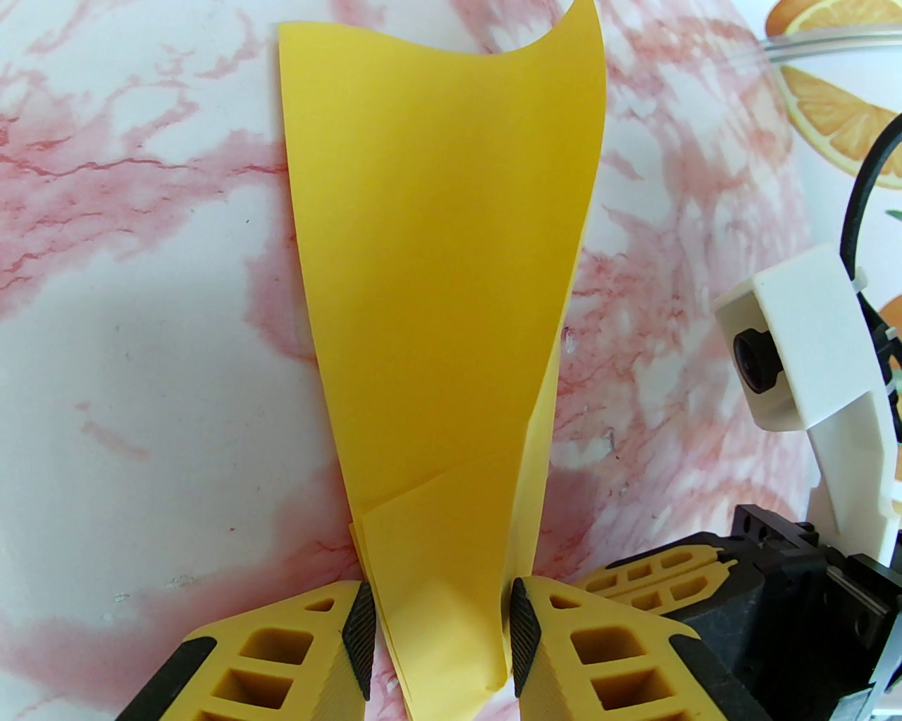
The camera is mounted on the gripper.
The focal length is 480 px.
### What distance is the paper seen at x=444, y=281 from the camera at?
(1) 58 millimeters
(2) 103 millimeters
2

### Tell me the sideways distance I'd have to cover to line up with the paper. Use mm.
8 millimeters to the right

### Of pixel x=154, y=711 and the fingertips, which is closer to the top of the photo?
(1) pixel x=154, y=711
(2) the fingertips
2

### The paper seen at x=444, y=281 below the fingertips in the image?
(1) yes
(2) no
2

